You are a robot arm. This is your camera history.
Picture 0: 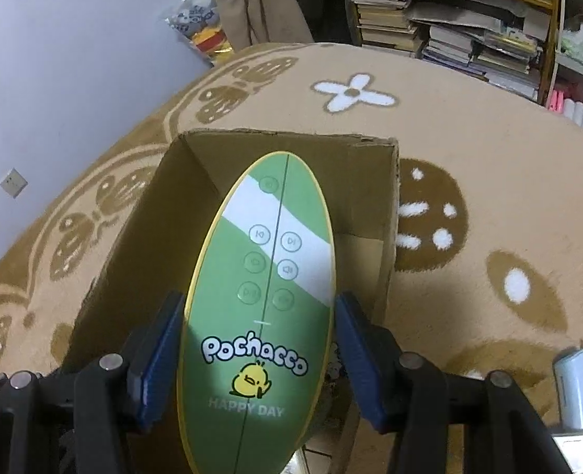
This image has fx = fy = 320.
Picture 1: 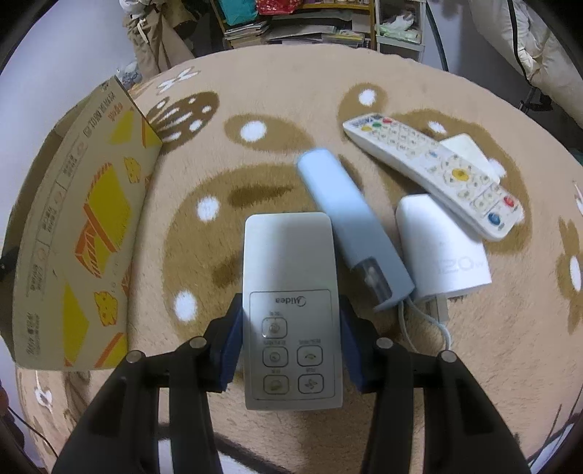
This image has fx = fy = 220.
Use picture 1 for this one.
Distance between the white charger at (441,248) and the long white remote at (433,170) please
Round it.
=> About 4 cm
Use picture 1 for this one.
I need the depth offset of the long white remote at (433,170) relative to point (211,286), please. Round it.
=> About -4 cm
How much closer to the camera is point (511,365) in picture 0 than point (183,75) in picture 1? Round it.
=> 12 cm
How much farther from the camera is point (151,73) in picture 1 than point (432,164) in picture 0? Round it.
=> 44 cm
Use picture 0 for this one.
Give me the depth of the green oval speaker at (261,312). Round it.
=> About 11 cm
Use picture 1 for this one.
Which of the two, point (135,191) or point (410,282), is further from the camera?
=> Point (135,191)
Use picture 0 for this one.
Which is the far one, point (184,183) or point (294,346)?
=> Point (184,183)
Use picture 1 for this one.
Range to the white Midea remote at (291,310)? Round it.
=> About 10 cm
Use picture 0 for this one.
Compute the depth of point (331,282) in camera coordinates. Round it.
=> About 12 cm
